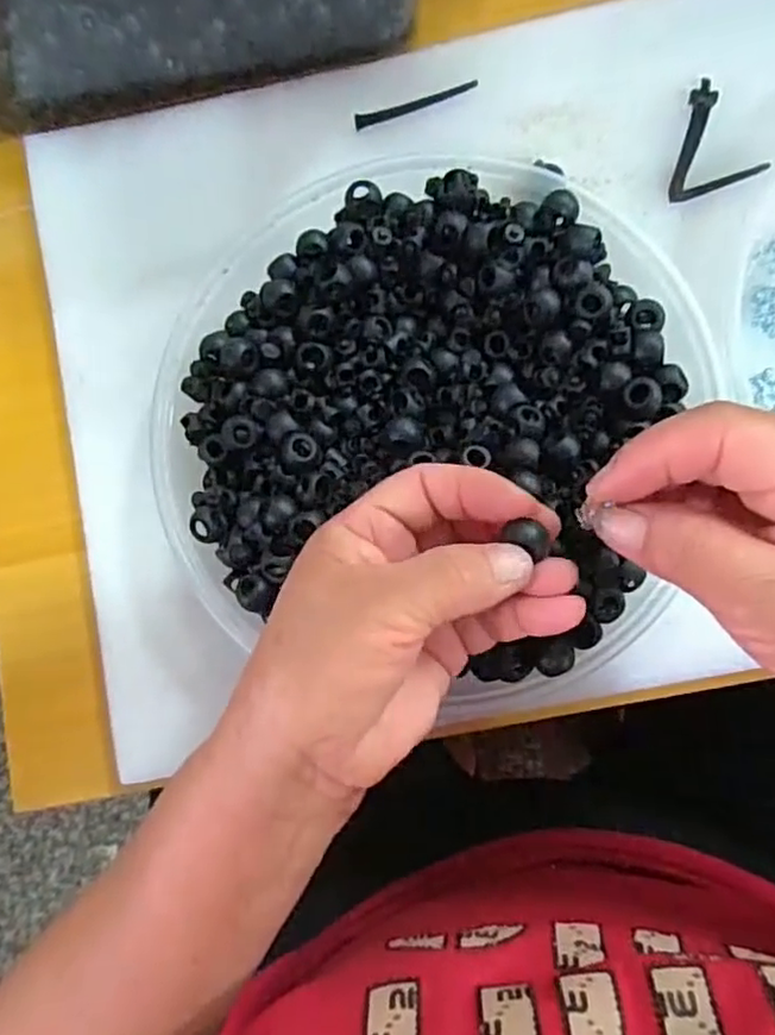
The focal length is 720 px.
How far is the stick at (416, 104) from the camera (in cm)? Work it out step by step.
Edges: (354, 124), (478, 82)
True size ≈ 6.5 cm
Size in pixels = √((478 - 354)² + (124 - 82)²) = 131 px
Distance = focal length · true size / size in pixels = 720 · 6.5 / 131 = 35.7 cm
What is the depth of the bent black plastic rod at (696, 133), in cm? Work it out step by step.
Edges: (706, 77), (706, 195)
True size ≈ 5.5 cm
Size in pixels = 195 - 77 = 118 px
Distance = focal length · true size / size in pixels = 720 · 5.5 / 118 = 33.6 cm
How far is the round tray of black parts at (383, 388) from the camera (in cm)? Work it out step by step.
Edges: (158, 391), (719, 391)
True size ≈ 24.5 cm
Size in pixels = 719 - 158 = 561 px
Distance = focal length · true size / size in pixels = 720 · 24.5 / 561 = 31.4 cm
